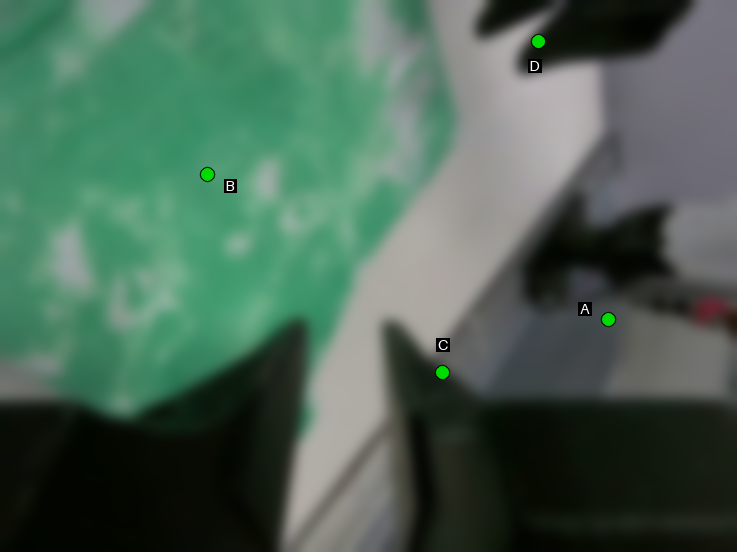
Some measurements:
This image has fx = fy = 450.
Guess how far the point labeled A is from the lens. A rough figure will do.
91 cm
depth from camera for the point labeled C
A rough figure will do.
10 cm
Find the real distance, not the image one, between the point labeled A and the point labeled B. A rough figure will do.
91 cm
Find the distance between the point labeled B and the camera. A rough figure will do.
22 cm
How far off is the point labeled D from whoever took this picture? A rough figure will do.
22 cm
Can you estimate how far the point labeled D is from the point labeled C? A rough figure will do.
19 cm
